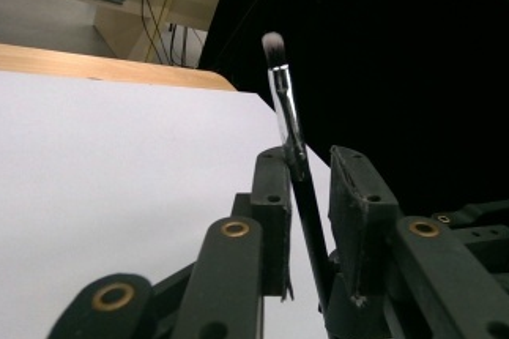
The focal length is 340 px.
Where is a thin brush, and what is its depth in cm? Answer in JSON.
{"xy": [273, 41], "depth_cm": 9.0}
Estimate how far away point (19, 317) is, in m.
0.18
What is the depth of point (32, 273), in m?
0.20
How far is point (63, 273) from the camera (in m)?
0.21
